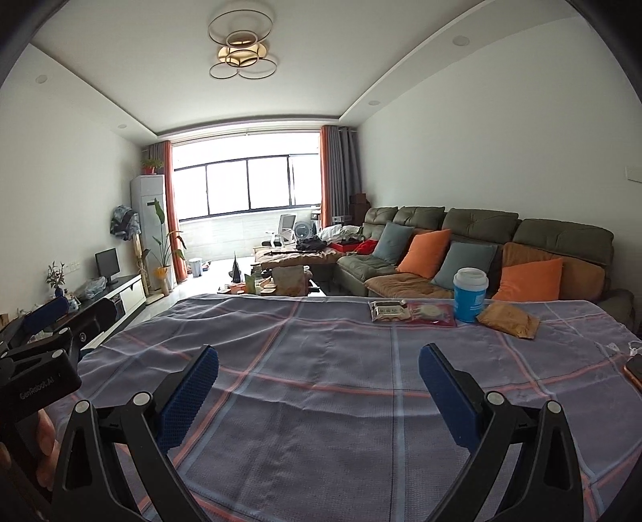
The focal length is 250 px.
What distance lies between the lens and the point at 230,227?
4.748 meters

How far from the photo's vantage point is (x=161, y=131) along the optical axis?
8.684ft

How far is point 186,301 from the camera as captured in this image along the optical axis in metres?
0.491

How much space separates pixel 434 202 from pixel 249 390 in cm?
242.3

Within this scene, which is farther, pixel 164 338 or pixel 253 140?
pixel 253 140

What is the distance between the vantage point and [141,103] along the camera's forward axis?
167.7 centimetres

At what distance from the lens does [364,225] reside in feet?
10.102

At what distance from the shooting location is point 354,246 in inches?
106.50

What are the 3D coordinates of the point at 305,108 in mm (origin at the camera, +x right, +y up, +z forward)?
(-172, 2343, 2867)

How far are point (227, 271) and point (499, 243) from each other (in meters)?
3.725

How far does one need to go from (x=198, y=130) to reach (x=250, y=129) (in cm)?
86.4

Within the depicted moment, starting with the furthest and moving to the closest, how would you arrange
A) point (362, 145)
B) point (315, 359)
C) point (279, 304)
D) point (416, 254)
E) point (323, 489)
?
1. point (362, 145)
2. point (416, 254)
3. point (279, 304)
4. point (315, 359)
5. point (323, 489)

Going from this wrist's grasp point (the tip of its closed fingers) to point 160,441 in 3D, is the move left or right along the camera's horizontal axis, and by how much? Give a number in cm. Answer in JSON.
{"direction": "left", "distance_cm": 4.9}

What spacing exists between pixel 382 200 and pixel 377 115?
4.186ft

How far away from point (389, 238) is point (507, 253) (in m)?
1.213

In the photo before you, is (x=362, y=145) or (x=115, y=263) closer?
(x=115, y=263)

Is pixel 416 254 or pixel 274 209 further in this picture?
pixel 274 209

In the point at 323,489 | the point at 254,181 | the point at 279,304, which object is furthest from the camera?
the point at 254,181

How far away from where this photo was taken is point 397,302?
402 mm

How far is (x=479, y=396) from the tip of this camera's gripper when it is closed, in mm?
85

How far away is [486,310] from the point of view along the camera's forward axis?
339mm

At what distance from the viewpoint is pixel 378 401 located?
0.687ft

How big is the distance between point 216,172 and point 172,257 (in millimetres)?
2213

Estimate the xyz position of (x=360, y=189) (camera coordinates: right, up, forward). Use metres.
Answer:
(0.704, 1.414, 3.791)

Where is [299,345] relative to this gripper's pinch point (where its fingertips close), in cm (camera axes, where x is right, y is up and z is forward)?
(-2.5, -5.6, 19.2)

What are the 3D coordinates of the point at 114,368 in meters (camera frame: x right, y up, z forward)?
(-0.273, -0.123, 0.229)

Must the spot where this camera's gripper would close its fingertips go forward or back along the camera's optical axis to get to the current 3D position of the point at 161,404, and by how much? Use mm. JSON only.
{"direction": "back", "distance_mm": 68}
